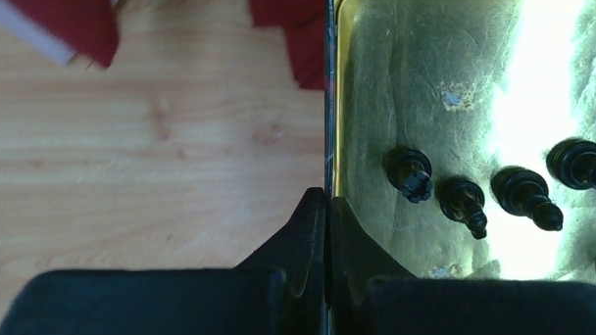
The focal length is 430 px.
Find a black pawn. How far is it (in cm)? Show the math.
Location: (520, 185)
Edges: (521, 215), (540, 176)
Size in the image = √((540 − 521)² + (215 − 176)²) = 43 px
Actual size ≈ 1.8 cm
Distance = focal length × actual size ÷ size in the image = 430 × 1.8 ÷ 43 = 18.0 cm
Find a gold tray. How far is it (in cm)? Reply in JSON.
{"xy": [508, 53], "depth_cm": 16.3}
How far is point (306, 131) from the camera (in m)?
0.35
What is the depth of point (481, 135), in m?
0.17
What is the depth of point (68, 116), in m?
0.34
